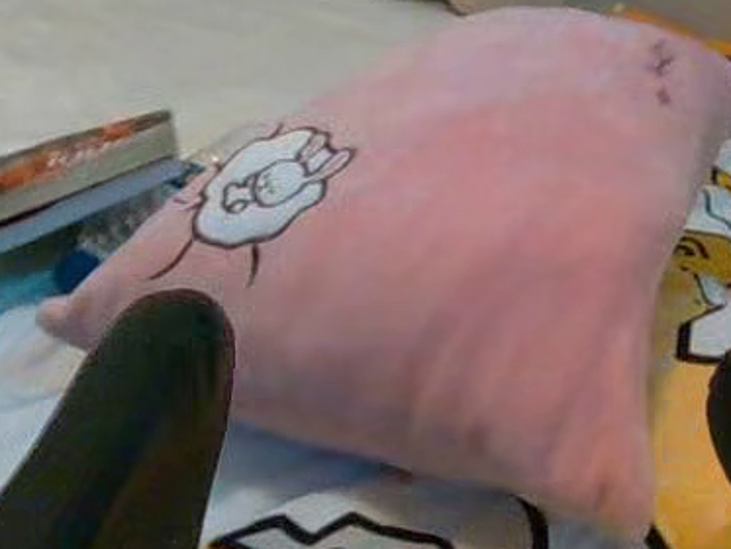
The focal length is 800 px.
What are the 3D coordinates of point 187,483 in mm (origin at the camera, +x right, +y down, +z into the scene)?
(-18, 21, 82)

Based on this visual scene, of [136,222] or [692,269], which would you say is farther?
[692,269]

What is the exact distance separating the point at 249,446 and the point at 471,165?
155 millimetres

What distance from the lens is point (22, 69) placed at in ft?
2.581

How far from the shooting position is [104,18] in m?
0.966

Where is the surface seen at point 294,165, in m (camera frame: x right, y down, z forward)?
(-0.031, -0.047, 0.356)

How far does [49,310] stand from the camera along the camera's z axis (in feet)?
1.195

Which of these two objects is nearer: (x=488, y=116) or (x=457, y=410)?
(x=457, y=410)

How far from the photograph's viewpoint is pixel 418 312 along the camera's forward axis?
283 millimetres

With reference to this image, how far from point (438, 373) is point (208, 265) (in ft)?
0.362

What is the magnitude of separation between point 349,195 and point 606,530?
0.159 meters

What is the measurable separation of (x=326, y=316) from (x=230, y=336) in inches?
7.63

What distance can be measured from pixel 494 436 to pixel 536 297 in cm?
5.1

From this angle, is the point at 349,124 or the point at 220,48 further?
the point at 220,48

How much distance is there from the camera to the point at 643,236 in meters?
0.306

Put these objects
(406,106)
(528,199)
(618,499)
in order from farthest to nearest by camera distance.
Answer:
1. (406,106)
2. (528,199)
3. (618,499)

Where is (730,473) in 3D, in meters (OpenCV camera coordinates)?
(0.047, 0.026, 0.100)

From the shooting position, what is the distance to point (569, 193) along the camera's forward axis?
1.017ft

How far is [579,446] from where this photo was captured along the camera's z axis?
0.259 meters

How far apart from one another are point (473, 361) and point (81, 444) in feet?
0.699

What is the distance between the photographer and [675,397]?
32.5 centimetres

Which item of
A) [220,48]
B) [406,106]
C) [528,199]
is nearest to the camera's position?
[528,199]

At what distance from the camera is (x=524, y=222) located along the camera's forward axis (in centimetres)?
29.6
